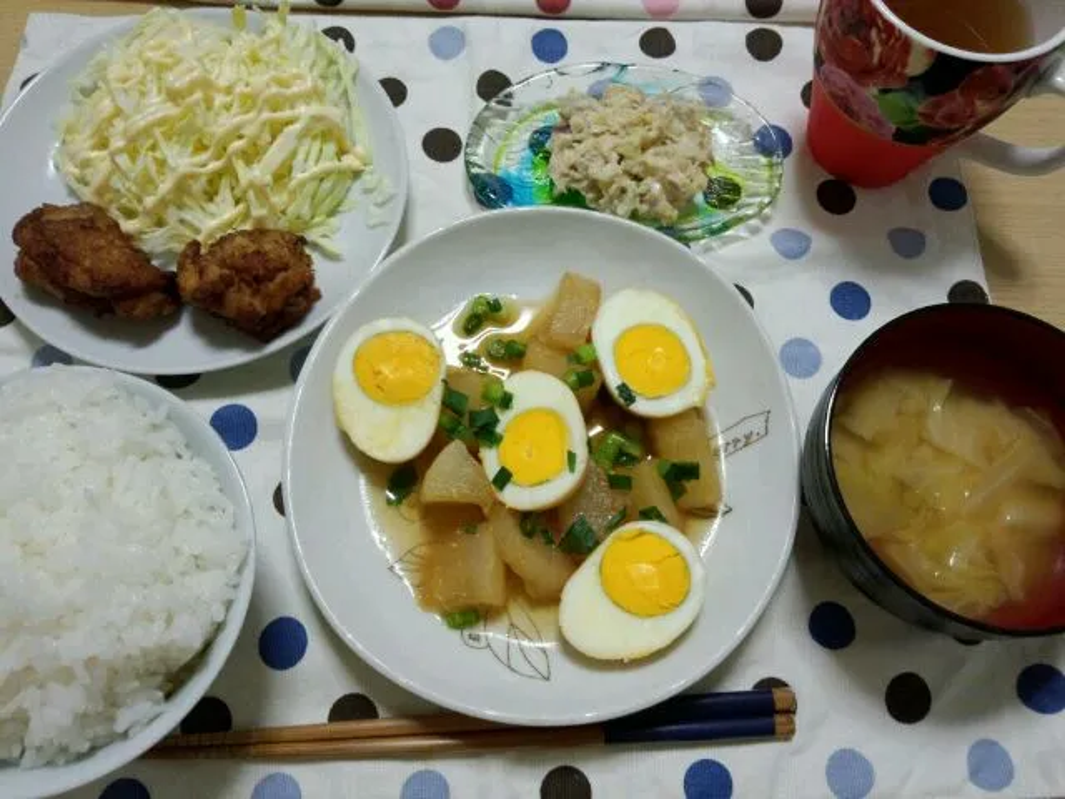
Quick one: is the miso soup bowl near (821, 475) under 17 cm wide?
yes
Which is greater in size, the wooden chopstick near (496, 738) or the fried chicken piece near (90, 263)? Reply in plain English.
The wooden chopstick.
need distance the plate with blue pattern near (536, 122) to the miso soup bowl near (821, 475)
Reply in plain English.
Around 19.6 cm.
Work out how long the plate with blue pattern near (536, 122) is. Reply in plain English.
I'd guess 12.8 cm.
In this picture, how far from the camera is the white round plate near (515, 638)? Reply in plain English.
Looks like 44.3 cm.
